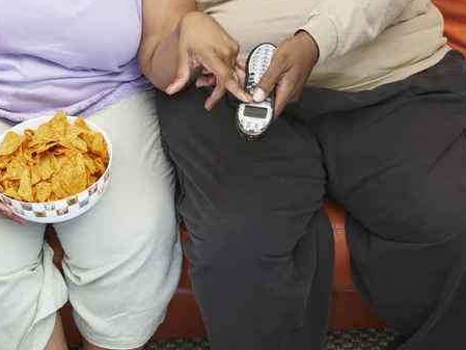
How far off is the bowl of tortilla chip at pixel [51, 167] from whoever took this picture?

1.68m

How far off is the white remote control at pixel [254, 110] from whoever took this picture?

1.67m

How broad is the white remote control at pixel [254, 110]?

0.05m

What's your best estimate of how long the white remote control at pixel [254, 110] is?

0.18m

